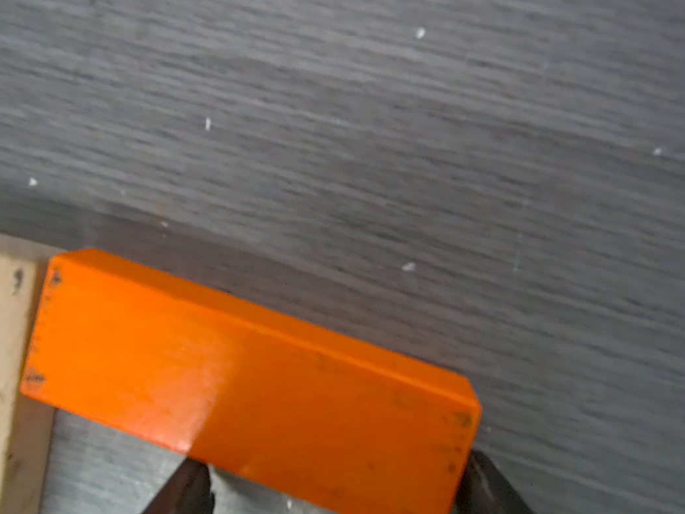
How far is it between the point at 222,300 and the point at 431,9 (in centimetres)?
7.2

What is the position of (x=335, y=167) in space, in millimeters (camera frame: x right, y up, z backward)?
(-2, 18, -95)

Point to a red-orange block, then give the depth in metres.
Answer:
[246, 390], 0.089 metres

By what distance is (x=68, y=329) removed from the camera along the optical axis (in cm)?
9.1

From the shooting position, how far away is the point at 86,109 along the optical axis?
9.9 centimetres

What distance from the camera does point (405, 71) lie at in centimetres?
9.1

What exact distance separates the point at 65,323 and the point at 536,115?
10.5cm

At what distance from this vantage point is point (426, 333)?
0.098 metres

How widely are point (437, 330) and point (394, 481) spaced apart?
2.9 cm

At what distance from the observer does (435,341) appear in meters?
0.098

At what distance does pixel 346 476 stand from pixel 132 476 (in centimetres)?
5.6

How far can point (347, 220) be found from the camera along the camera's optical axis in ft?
0.316

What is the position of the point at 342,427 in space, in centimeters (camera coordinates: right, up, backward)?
(0.0, -3.0, -8.7)

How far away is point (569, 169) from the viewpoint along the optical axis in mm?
90

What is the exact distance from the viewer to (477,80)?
90mm
